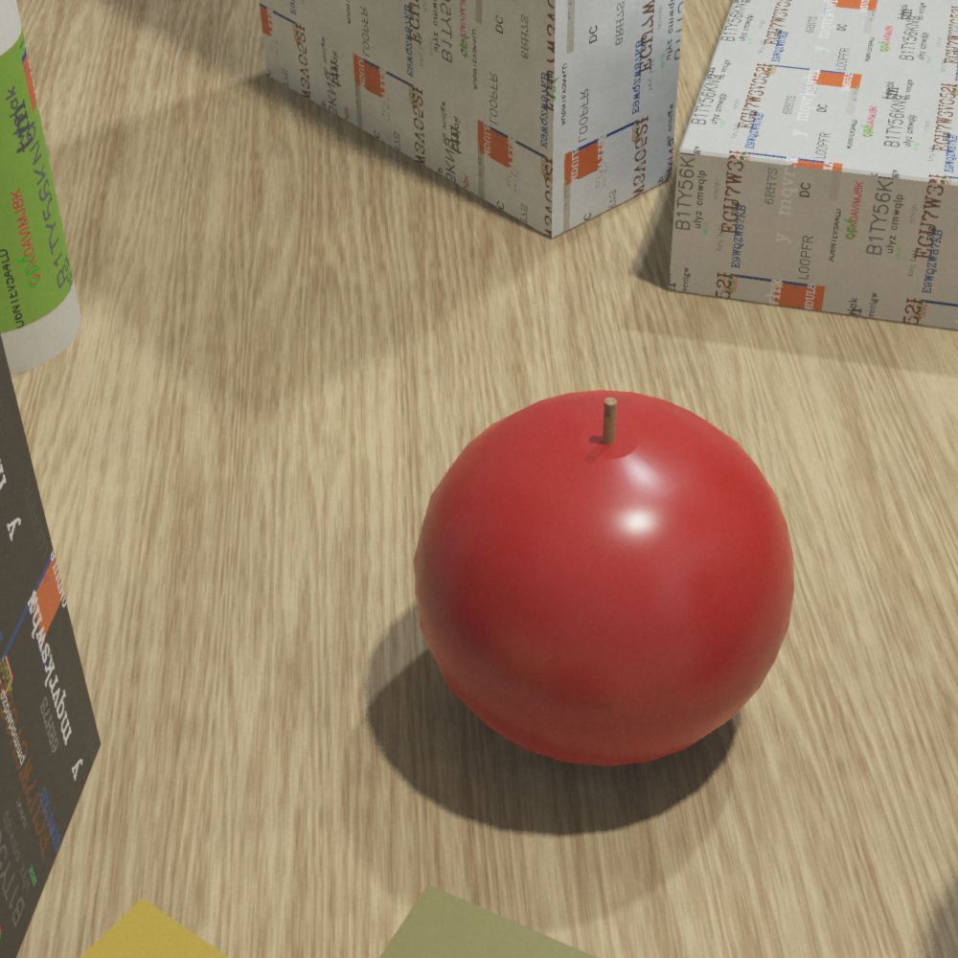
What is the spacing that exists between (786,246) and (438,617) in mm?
204

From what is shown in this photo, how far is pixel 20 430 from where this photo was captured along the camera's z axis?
0.318 m

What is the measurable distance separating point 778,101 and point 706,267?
55mm

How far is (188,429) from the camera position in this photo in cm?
46.7

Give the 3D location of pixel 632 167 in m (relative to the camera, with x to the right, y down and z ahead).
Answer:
(0.051, -0.103, 0.549)

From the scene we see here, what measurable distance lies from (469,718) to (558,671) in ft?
0.198

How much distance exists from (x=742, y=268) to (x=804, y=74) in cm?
6.7

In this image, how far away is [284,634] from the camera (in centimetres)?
40.6

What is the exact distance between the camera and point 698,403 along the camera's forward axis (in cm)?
47.3

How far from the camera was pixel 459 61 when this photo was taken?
53.4 centimetres

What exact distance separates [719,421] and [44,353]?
0.197m

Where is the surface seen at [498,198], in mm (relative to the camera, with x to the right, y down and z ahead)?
(6, -92, 551)

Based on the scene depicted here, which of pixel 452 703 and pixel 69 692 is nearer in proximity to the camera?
pixel 69 692

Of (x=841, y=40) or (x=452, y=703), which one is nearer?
(x=452, y=703)

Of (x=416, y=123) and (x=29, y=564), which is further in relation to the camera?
(x=416, y=123)

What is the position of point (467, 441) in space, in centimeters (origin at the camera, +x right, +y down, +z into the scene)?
(-0.3, -1.0, 46.2)

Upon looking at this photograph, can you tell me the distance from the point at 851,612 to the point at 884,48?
21.2cm

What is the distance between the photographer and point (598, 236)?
0.541 metres

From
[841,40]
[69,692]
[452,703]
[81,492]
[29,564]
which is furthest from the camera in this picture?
[841,40]

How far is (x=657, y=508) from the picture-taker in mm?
330

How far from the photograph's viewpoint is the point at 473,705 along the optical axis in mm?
351

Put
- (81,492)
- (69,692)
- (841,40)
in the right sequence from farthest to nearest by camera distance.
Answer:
(841,40), (81,492), (69,692)

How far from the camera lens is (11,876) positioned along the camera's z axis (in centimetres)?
33.1
